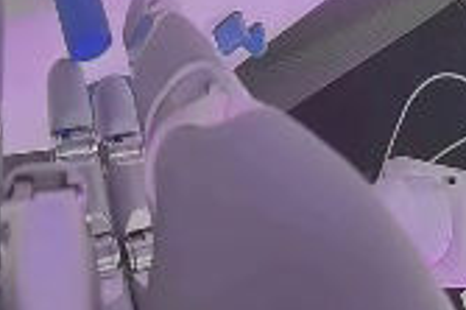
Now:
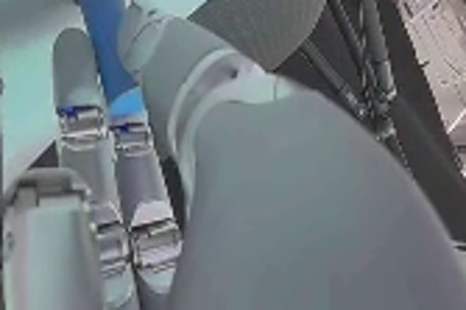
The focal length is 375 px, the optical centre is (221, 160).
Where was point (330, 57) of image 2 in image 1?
out of view
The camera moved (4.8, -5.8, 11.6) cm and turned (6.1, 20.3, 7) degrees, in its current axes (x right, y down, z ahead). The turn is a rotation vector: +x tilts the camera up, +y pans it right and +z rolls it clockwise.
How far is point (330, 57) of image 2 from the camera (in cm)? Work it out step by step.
Same point in image 1: out of view, so can't triangulate
Depth ≈ 69.6 cm
